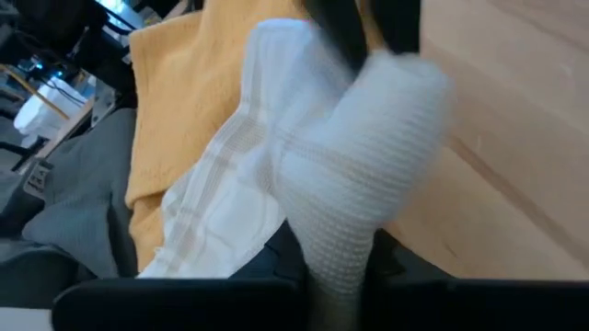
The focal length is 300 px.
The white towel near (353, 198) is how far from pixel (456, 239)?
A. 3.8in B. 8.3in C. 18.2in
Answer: A.
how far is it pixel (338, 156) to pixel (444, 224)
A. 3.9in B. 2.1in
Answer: A.
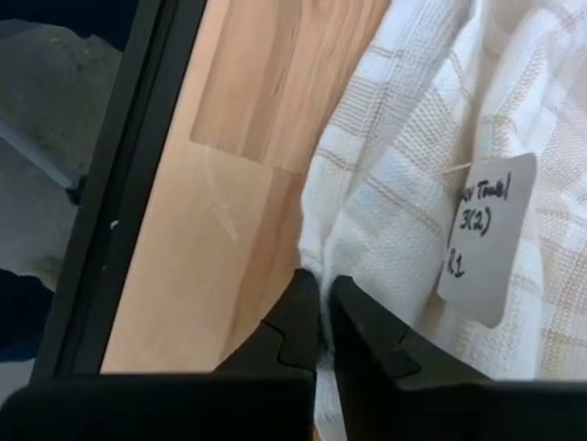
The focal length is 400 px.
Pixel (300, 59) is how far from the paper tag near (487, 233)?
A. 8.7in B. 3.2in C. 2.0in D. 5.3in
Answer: B.
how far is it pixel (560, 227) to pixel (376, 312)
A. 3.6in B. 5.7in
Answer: A.
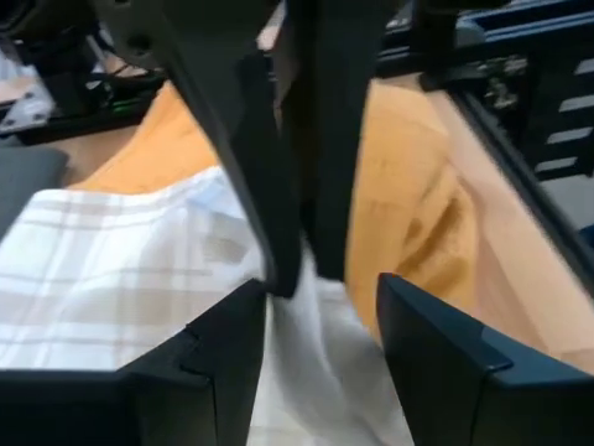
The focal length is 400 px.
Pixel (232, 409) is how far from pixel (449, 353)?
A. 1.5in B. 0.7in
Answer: A.
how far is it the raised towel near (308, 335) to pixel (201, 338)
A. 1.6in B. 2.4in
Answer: A.
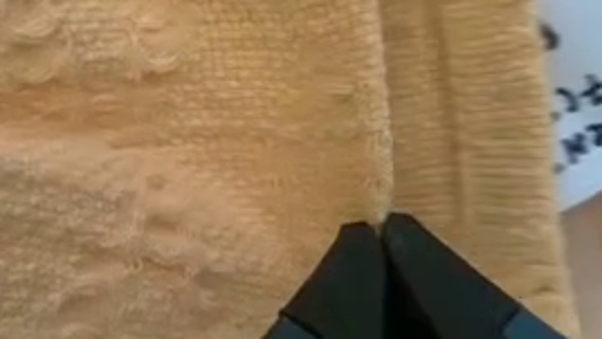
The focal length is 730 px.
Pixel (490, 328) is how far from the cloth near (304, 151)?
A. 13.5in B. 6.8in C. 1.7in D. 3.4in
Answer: C.
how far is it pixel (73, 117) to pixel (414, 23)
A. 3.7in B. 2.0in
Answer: B.
